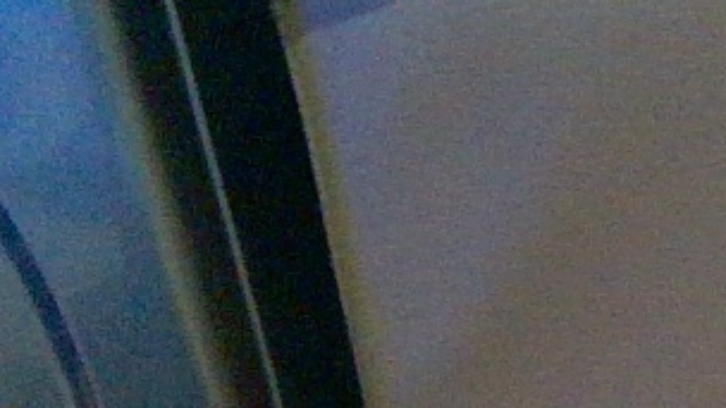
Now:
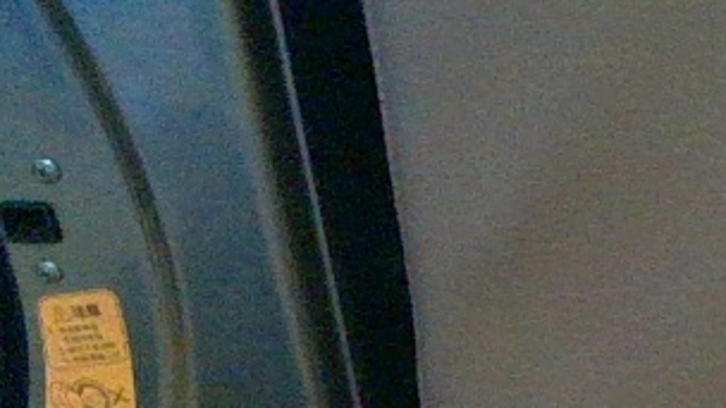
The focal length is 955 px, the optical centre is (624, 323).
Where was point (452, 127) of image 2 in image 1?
[401, 234]
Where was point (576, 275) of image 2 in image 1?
[544, 386]
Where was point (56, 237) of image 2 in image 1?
out of view
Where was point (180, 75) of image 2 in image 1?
[87, 189]
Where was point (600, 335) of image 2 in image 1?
out of view
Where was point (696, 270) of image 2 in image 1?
[676, 381]
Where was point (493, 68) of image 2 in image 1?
[444, 171]
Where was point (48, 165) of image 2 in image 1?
out of view
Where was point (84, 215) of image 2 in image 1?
out of view
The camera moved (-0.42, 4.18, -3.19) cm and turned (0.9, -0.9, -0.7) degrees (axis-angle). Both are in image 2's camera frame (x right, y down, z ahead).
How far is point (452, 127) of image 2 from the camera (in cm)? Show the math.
Same point in image 1: (401, 234)
Lens distortion: small
With the camera's turn undone = (401, 234) rotated by (-0.9, 0.9, 0.7) degrees = (418, 247)
Disparity in y = 247 − 127 = 120 px
Pixels from centre = 247 − 323 = -76 px
Depth = (focal length × move down − pixels from centre × move ahead) ÷ disparity = (955 × 4.18 − (-76) × (-3.19)) ÷ 120 = (3991.9 − 242.44) ÷ 120 = 3749.46 ÷ 120 = 31.2 cm
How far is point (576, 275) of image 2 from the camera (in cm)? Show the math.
Same point in image 1: (544, 386)
Lens distortion: small
With the camera's turn undone = (544, 386) rotated by (-0.9, 0.9, 0.7) degrees = (558, 400)
Disparity in y = 400 − 275 = 125 px
Pixels from centre = 400 − 323 = 77 px
Depth = (focal length × move down − pixels from centre × move ahead) ÷ disparity = (955 × 4.18 − 77 × (-3.19)) ÷ 125 = (3991.9 − (-245.63)) ÷ 125 = 4237.53 ÷ 125 = 33.9 cm
